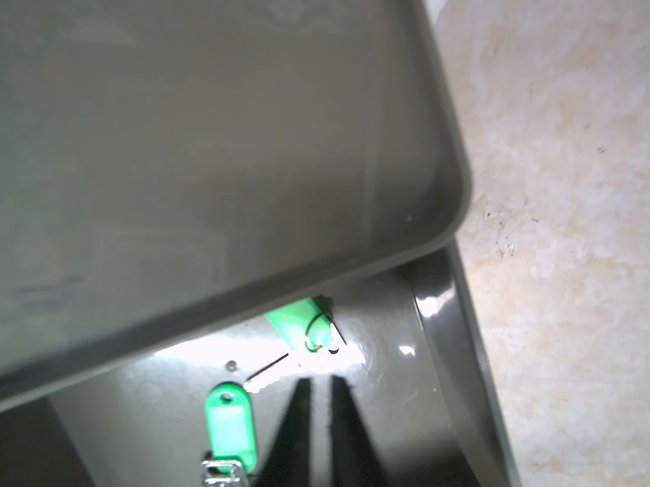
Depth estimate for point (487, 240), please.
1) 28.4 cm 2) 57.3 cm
1)
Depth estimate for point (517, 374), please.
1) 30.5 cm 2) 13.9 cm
1)
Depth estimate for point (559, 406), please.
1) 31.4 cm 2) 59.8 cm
1)
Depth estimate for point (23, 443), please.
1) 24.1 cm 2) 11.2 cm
2)
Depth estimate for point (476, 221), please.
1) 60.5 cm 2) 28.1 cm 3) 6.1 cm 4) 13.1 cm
2)
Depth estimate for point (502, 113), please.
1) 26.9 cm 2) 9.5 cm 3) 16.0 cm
1)
